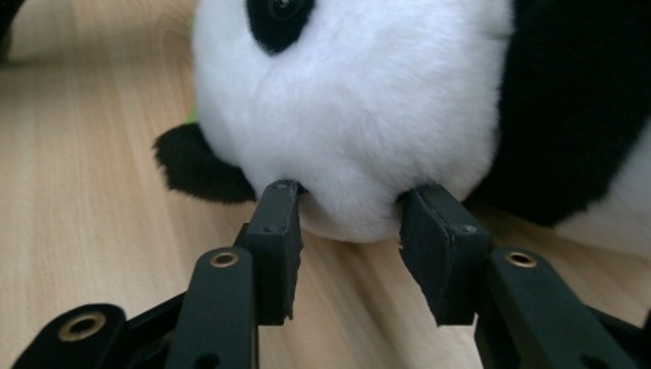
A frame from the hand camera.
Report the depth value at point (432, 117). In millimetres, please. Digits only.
104

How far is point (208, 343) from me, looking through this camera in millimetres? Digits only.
47

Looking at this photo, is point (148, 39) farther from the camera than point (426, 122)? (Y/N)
Y

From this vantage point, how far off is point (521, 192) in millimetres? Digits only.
117

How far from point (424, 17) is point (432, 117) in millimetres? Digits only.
31

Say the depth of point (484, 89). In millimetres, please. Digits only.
102

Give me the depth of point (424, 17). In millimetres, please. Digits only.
102

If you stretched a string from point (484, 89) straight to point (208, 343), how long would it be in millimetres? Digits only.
100

